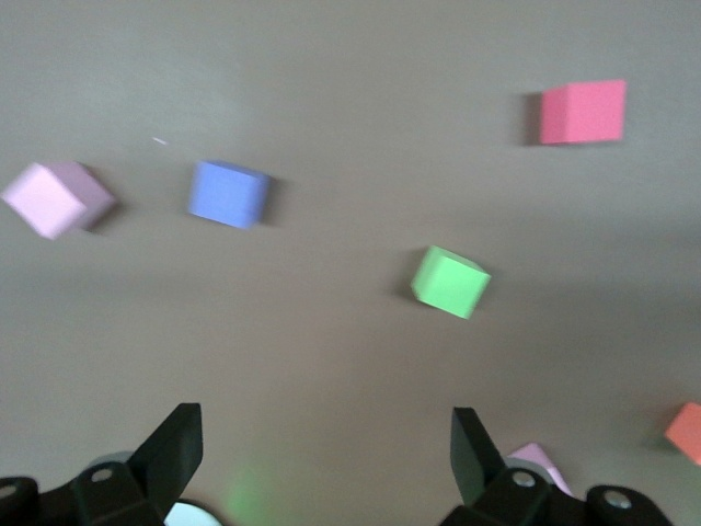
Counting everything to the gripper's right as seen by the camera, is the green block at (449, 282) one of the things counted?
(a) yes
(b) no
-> (a) yes
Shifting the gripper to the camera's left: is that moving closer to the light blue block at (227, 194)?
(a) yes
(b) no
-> (a) yes
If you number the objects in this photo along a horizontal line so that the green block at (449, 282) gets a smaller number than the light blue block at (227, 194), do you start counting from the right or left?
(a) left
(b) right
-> (b) right
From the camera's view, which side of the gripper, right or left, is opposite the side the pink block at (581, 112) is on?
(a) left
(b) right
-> (a) left
